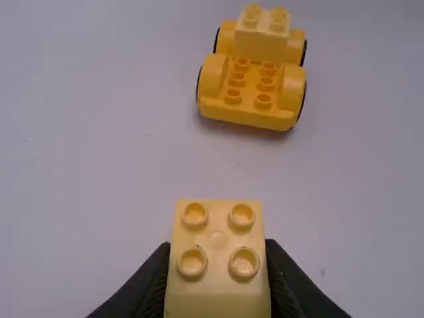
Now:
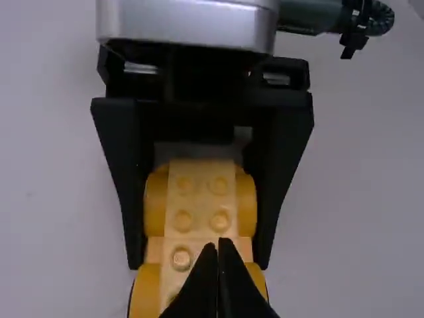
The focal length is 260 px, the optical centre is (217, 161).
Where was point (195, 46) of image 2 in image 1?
out of view
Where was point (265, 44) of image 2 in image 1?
moved
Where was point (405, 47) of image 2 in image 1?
out of view
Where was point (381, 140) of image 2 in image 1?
out of view
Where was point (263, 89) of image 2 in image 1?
moved
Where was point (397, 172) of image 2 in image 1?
out of view
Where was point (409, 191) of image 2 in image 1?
out of view
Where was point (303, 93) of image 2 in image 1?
moved
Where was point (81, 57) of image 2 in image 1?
out of view
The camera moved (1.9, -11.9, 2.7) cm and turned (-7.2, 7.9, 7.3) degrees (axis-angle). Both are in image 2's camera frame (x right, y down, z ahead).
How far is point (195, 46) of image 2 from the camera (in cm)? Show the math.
In image 1: out of view, so can't triangulate
Estimated depth ≈ 6.3 cm
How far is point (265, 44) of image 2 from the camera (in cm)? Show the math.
In image 1: it moved, so can't triangulate
Estimated depth ≈ 6.4 cm
